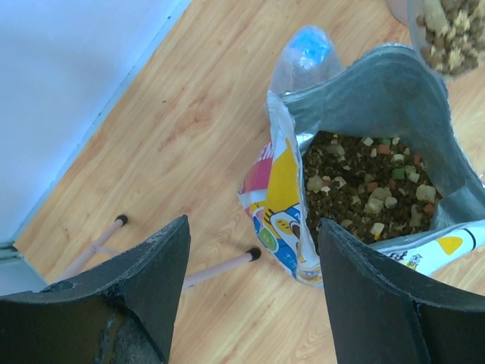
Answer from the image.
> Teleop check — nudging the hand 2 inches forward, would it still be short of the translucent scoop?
yes
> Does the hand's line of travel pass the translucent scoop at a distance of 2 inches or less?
no
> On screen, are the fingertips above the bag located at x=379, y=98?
No.
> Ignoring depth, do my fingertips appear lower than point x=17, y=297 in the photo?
No.
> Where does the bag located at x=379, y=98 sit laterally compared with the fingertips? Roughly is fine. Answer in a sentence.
The lateral offset of the bag from the gripper fingertips is 5 inches right.
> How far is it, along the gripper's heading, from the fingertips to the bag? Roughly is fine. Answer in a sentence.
Projected onto the approach axis, the distance from the fingertips to the bag comes to 8 inches.
